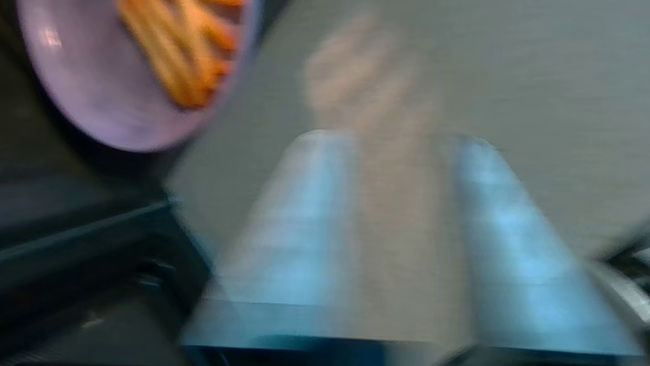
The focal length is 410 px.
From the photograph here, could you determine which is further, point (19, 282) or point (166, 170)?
point (166, 170)

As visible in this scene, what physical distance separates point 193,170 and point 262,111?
0.092 m

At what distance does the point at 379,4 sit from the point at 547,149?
0.144m

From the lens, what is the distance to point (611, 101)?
22.3cm

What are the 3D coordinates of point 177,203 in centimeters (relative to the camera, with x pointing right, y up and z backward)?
(-13.6, -1.8, -38.7)

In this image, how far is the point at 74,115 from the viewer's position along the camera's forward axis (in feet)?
0.916

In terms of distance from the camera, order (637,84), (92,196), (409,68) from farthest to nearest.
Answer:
(92,196), (409,68), (637,84)

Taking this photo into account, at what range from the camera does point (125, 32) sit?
0.288 m

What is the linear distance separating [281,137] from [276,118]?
16mm

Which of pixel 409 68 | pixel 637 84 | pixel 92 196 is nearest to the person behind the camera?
pixel 637 84

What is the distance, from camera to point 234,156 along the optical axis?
0.347m

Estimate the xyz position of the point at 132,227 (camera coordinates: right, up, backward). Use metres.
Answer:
(-0.159, -0.036, -0.349)

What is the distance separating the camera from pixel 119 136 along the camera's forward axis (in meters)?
0.275

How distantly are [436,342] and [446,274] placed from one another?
5.6cm

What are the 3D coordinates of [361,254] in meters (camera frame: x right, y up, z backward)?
(0.028, -0.055, -0.316)

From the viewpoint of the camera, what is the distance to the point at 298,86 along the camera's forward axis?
1.008 feet

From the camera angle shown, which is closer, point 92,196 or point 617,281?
point 617,281

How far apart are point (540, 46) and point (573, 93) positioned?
34mm

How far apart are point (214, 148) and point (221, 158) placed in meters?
0.011

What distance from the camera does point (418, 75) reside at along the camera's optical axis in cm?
26.7

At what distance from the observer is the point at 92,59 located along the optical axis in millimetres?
290

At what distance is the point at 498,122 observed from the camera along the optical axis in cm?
25.2
